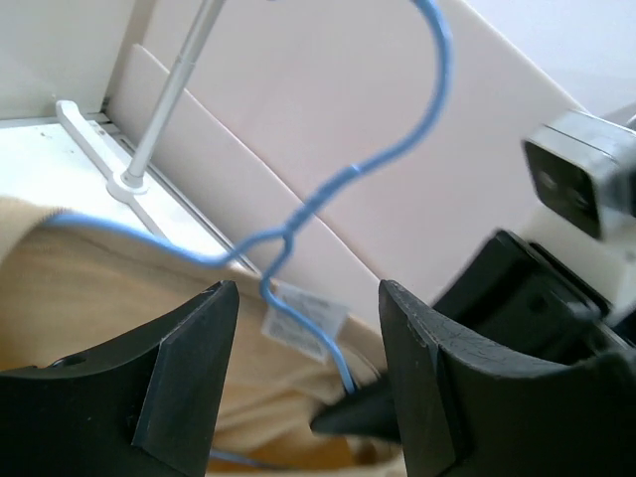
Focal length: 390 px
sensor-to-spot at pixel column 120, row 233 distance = 14.3 centimeters
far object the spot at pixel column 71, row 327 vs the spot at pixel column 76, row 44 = the spot at pixel column 76, row 44
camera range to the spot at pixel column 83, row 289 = 15.5 centimeters
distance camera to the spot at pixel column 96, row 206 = 58.1 centimeters
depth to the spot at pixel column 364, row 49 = 56.1 centimeters
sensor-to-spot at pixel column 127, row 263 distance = 15.1 centimeters
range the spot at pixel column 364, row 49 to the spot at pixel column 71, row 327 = 53.7 centimeters
